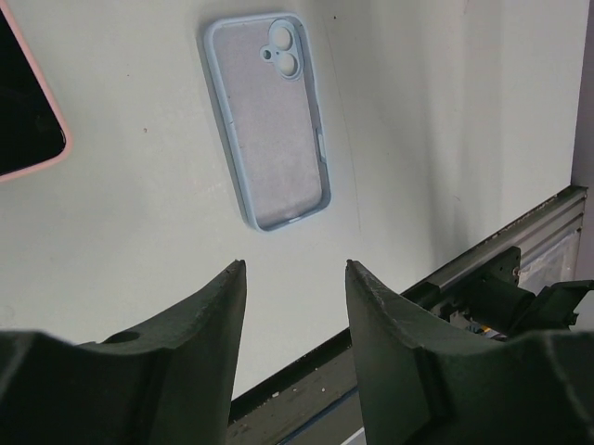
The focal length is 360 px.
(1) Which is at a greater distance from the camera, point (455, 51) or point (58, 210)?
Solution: point (455, 51)
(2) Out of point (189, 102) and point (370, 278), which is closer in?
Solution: point (370, 278)
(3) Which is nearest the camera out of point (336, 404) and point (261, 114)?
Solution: point (261, 114)
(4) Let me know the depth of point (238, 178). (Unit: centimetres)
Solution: 27.0
